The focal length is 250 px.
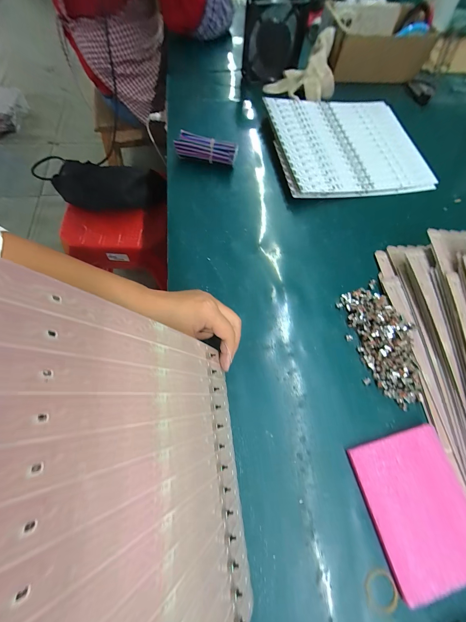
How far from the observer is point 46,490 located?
0.093 m

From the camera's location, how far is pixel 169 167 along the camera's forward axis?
0.441 metres

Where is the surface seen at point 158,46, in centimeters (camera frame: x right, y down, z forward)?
(-21.5, -75.6, 71.9)

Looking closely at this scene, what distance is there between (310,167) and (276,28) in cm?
32.8

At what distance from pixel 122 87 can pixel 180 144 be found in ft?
1.748

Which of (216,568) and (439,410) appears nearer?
(216,568)

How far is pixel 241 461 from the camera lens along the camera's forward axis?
28.5 cm

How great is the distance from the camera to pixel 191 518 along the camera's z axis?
17.0 centimetres

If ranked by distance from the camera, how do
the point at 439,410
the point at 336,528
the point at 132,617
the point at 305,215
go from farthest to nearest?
the point at 305,215, the point at 439,410, the point at 336,528, the point at 132,617

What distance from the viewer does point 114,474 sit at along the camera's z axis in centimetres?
12.1

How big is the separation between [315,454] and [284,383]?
0.086 metres

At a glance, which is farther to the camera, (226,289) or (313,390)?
(226,289)

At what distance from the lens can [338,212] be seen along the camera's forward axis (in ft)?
1.407

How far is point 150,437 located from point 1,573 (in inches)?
3.08

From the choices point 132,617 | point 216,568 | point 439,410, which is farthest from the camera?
point 439,410

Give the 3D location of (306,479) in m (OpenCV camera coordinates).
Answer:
(0.083, 0.190, 0.283)

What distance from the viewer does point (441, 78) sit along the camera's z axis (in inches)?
23.66

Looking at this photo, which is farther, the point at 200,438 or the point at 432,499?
the point at 432,499

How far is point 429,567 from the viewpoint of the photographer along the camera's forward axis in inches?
9.94

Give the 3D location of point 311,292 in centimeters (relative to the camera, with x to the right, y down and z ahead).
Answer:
(11.7, -2.7, 37.2)

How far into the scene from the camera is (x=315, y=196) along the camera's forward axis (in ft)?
1.394

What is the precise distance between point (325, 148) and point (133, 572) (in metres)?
0.594

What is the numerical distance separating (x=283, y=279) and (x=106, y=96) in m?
0.857
